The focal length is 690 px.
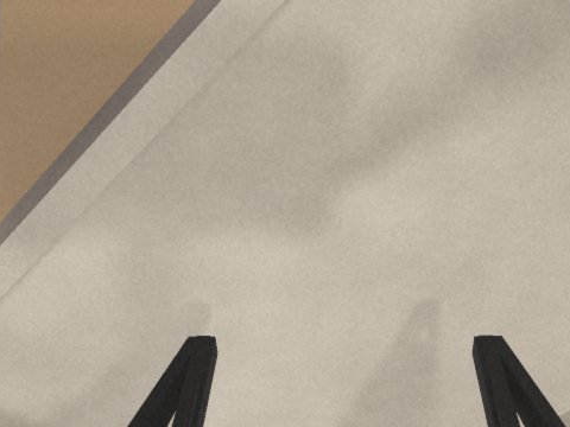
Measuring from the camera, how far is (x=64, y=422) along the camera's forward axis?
20.9 centimetres

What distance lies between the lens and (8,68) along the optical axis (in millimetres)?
144

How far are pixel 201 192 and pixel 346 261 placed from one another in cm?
3.9

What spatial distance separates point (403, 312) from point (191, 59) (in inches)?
3.66

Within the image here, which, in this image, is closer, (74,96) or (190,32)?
(190,32)

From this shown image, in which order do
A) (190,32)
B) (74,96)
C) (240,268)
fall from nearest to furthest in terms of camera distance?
(190,32), (74,96), (240,268)

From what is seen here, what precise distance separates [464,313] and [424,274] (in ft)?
0.059

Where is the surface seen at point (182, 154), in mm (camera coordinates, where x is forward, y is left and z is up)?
(152, 22, 13)

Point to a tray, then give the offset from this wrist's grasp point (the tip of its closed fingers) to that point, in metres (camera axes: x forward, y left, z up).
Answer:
(360, 222), offset (0.019, -0.005, 0.025)

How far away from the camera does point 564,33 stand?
0.132 metres

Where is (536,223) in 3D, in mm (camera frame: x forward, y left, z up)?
(159, -59, -2)

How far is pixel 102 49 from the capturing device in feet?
0.462

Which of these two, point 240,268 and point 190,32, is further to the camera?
point 240,268

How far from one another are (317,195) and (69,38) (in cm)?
6.1

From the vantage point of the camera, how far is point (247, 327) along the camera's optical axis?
183mm

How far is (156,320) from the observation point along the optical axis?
0.182 m

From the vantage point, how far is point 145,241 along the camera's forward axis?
16.6 centimetres

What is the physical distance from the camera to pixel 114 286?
0.175m
